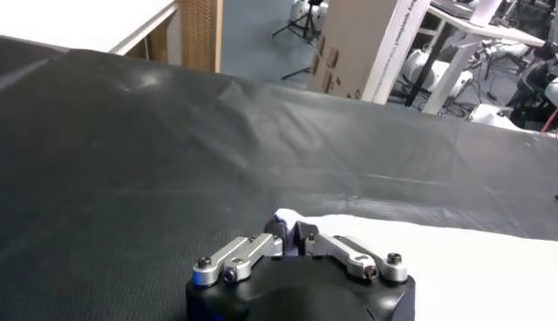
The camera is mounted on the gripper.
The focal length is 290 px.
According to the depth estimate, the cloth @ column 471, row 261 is 23.7cm from the camera.
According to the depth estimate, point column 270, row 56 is 261.2cm from the camera.
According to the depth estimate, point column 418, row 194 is 29.2cm from the camera.
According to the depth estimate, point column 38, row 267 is 17.3cm from the camera.
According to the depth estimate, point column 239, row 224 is 22.5cm from the camera.
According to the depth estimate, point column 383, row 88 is 107.5cm from the camera.
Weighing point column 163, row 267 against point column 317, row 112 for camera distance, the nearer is point column 163, row 267.
